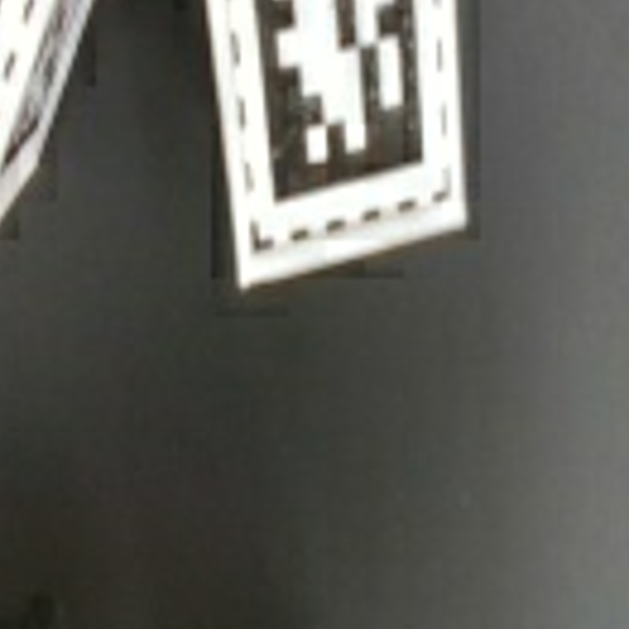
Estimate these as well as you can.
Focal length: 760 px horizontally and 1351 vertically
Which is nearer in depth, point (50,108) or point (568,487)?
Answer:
Point (50,108).
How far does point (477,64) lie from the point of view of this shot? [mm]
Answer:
~126 millimetres.
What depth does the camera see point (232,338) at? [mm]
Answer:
~135 millimetres.
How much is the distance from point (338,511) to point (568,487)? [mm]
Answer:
~44 millimetres.
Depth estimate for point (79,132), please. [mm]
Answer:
~126 millimetres.
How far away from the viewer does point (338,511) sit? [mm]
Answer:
~143 millimetres.
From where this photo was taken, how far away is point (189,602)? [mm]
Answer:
~145 millimetres.
